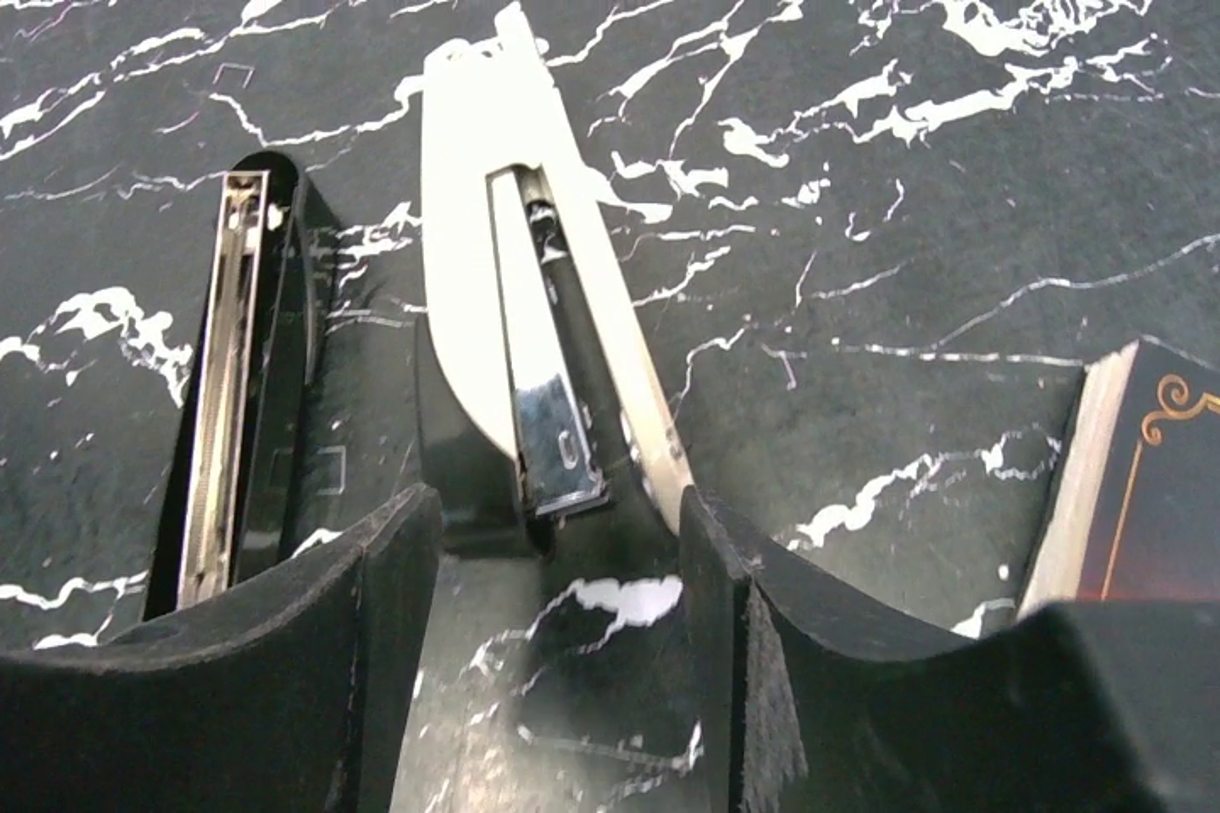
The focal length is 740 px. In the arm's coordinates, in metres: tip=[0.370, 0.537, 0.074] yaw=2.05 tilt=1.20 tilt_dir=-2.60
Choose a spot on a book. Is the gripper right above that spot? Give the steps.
Book: at (1178, 517)
Spot straight below the gripper: (589, 536)
Gap right in the picture: about 0.134 m
Gap up in the picture: about -0.003 m
Picture right, in the arm's axes = (cos(yaw), sin(yaw)) = (cos(2.05), sin(2.05)) = (-0.461, 0.887)
Picture up, in the arm's axes = (-sin(yaw), cos(yaw)) = (-0.887, -0.461)
Move = gap right * picture right + gap up * picture up = 0.134 * (-0.461, 0.887) + (-0.003) * (-0.887, -0.461) = (-0.059, 0.120) m
Goal = tip + move = (0.370, 0.537) + (-0.059, 0.120) = (0.311, 0.657) m
Distance to move = sqrt((-0.059)^2 + 0.120^2) = 0.134 m
Lined up (within 0.02 m)? 0.134 >= 0.02, so no
